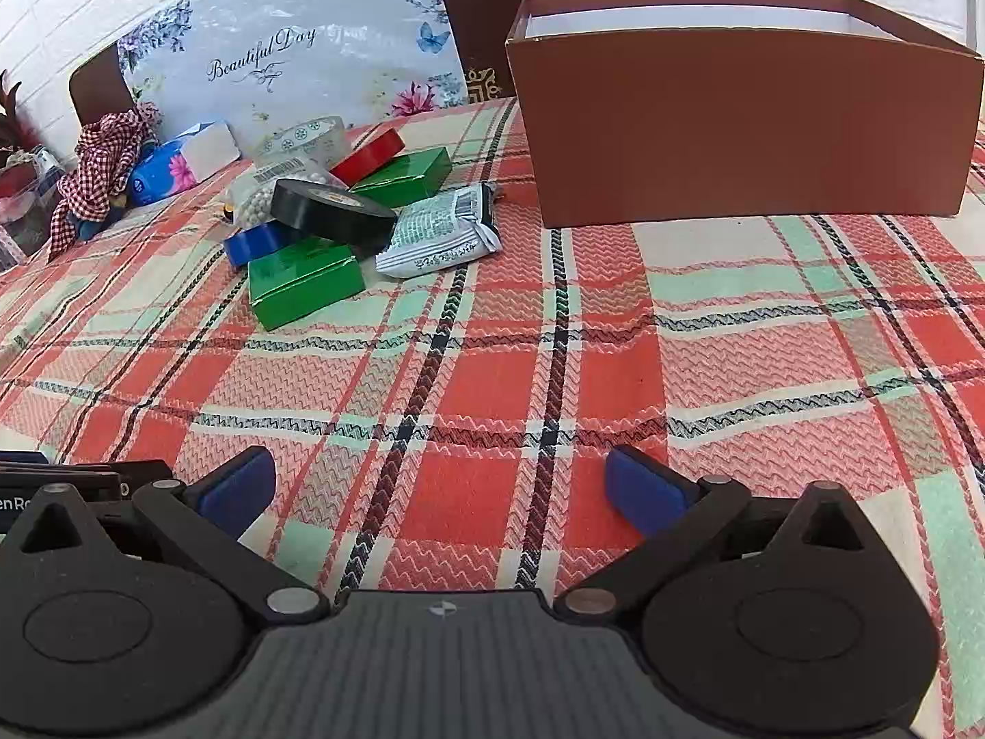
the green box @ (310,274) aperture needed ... 5.8 cm
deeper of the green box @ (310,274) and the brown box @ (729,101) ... the green box
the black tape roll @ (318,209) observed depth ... 26.2 cm
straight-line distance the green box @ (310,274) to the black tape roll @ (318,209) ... 3.9 cm
